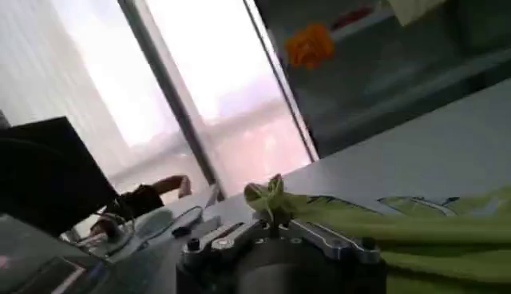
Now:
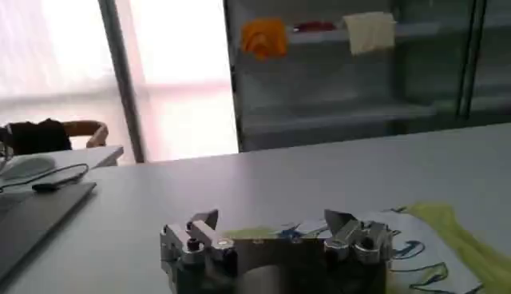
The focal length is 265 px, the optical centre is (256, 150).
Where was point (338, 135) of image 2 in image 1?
[413, 114]
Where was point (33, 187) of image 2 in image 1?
[173, 233]
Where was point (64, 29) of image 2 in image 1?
[134, 105]
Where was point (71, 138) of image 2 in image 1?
[161, 196]
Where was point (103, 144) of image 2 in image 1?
[189, 192]
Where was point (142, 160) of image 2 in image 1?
[224, 199]
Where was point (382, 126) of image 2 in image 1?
[461, 88]
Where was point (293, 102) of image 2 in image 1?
[352, 97]
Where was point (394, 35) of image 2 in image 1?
out of view
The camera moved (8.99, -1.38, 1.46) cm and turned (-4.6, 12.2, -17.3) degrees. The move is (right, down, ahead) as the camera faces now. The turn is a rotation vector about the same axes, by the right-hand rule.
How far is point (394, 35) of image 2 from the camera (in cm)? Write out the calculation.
In image 1: out of view, so can't triangulate
Depth ≈ 110.6 cm
